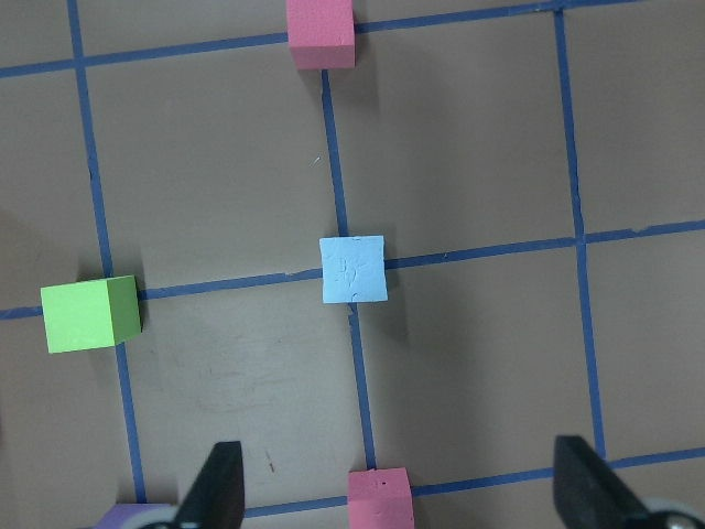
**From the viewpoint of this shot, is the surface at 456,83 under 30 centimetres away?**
no

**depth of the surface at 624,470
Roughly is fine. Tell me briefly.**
Approximately 53 centimetres.

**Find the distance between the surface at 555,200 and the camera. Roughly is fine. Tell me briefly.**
Close to 52 centimetres.

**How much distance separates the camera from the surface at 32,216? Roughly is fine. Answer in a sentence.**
The depth is 51 centimetres.

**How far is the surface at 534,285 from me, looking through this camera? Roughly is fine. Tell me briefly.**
Estimated at 52 centimetres.

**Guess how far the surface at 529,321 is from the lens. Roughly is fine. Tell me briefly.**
Somewhere near 52 centimetres.

